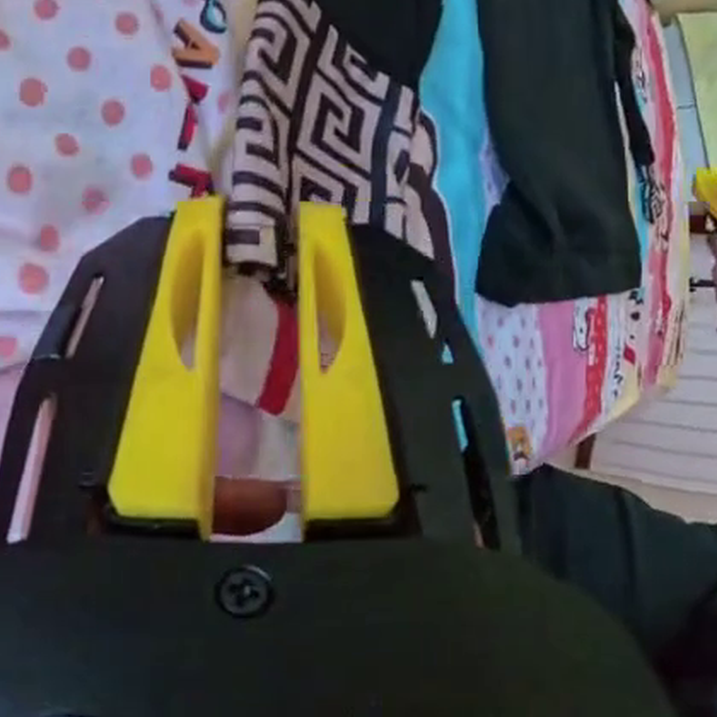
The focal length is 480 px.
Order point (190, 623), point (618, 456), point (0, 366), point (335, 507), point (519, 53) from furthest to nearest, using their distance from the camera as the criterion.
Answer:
point (618, 456)
point (519, 53)
point (0, 366)
point (335, 507)
point (190, 623)

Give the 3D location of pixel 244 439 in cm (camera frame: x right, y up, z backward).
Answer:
(-4.6, -3.5, -19.9)

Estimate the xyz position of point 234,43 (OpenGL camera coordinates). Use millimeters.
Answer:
(-47, 125, -160)

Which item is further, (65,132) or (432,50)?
(432,50)

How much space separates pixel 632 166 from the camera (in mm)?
745

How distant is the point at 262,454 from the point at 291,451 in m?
0.015

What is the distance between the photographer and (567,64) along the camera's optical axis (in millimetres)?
471

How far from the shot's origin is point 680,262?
116.1 cm

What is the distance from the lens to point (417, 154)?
0.263m

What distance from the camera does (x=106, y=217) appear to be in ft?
0.457

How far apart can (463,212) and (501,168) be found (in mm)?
79

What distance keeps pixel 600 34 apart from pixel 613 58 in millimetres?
51

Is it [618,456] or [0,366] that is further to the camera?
[618,456]

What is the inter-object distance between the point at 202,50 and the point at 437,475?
0.168m

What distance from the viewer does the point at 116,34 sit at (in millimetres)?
127

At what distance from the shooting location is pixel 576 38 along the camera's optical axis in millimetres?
498

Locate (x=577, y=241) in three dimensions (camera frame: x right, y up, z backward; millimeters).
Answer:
(229, 107, -468)

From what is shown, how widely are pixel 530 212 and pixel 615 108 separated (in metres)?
0.445

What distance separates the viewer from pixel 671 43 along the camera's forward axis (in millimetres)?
1717

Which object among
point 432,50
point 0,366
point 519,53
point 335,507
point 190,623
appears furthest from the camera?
point 519,53

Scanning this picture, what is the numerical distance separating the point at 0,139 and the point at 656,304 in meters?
1.113

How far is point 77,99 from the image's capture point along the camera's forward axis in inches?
4.88

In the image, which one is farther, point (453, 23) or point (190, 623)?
point (453, 23)
